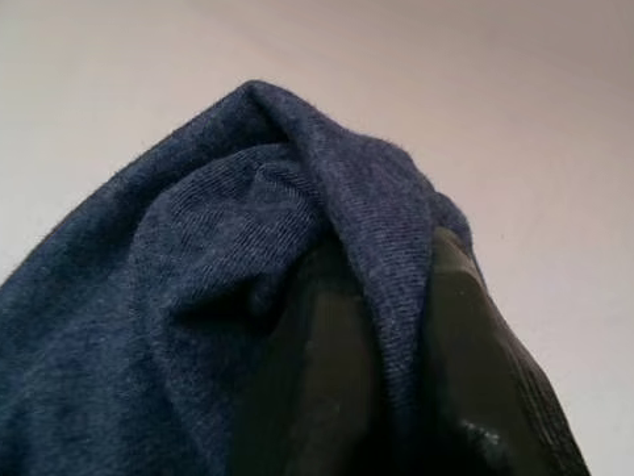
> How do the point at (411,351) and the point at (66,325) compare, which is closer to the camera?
point at (411,351)
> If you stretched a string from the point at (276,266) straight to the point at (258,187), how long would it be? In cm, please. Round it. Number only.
2
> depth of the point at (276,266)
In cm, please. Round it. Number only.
7
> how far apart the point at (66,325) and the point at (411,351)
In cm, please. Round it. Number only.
6
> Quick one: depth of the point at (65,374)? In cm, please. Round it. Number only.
8
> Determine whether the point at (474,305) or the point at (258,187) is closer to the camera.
point at (474,305)
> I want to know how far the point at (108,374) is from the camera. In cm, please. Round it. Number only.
8
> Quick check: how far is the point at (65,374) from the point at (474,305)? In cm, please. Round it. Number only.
6
